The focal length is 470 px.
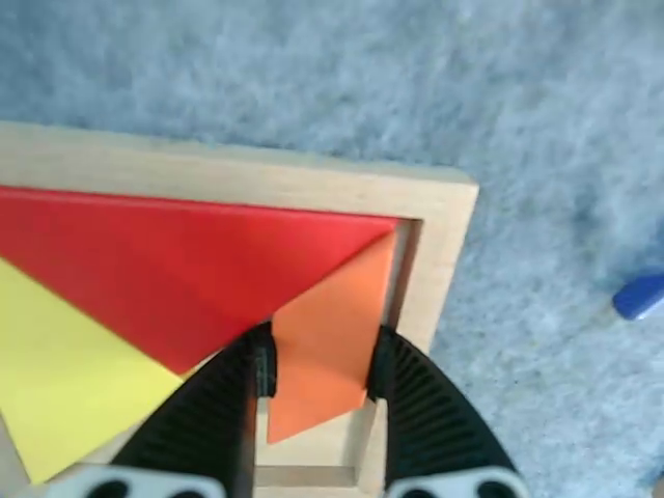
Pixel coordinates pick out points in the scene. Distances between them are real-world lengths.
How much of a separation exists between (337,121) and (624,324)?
9.4cm

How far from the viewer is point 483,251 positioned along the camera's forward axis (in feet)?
0.35

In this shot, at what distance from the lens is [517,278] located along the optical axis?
0.370 feet

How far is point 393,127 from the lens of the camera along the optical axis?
9.1cm

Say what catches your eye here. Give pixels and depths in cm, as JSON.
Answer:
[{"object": "red triangle", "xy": [186, 266], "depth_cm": 9.9}, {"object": "orange triangle", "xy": [327, 342], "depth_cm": 11.3}, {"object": "yellow triangle", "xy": [57, 384], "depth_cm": 11.9}]

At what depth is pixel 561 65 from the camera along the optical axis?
0.09 meters

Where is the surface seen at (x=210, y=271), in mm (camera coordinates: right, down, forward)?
(-29, 5, 101)

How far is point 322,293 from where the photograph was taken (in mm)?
106

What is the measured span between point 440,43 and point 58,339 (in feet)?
0.34

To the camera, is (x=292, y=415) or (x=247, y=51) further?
(x=292, y=415)

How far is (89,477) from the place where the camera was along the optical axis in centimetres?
7.0

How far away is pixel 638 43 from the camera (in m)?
0.08

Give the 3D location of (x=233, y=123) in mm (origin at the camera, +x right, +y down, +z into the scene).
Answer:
(-21, -24, 89)

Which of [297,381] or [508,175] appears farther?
[297,381]

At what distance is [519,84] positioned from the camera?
0.286 feet

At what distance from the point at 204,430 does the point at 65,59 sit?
2.73 inches

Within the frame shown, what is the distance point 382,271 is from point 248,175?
36mm

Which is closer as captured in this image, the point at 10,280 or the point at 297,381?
the point at 10,280
